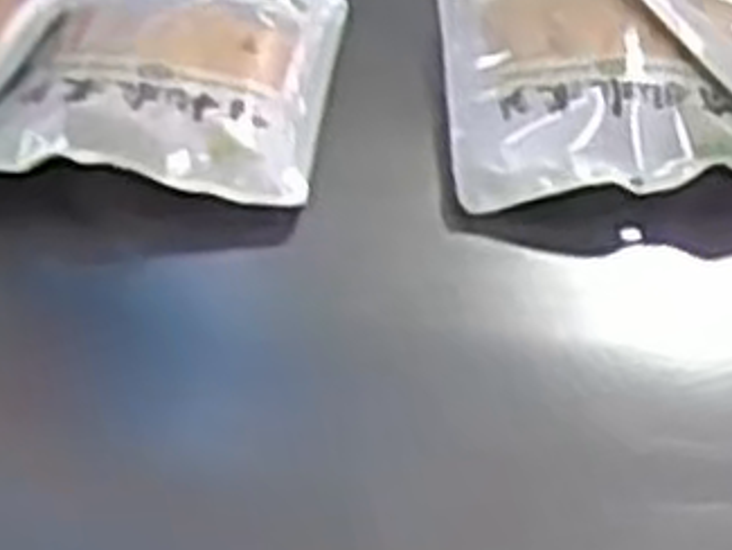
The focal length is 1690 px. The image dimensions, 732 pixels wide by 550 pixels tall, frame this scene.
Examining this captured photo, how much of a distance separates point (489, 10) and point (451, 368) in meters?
0.42

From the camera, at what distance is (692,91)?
816 mm

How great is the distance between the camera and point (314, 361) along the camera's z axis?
4.120ft

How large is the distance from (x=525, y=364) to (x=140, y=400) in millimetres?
296

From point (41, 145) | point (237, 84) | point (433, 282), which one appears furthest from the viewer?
point (433, 282)

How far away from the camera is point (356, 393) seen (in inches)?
50.61

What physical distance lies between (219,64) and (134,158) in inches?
4.06

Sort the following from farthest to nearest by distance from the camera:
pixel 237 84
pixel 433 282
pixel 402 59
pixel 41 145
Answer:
pixel 433 282 → pixel 402 59 → pixel 237 84 → pixel 41 145

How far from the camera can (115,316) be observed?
1.18 m

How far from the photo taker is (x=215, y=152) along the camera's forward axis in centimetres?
79.7

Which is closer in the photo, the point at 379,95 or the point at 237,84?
the point at 237,84

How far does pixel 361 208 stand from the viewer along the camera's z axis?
3.804 feet

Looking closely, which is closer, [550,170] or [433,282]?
[550,170]

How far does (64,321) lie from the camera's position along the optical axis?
1168mm

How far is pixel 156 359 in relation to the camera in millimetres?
1210

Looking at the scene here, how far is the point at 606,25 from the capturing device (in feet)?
2.90

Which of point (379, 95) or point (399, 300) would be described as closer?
point (379, 95)

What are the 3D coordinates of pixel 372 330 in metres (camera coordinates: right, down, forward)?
(0.005, 0.041, 1.254)

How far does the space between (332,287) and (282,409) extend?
0.12 m

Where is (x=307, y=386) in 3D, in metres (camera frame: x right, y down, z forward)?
(-0.043, 0.084, 1.269)

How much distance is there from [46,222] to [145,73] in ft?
0.33

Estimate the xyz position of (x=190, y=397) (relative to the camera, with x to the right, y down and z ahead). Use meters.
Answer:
(-0.127, 0.090, 1.242)

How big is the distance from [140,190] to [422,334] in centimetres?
52.3
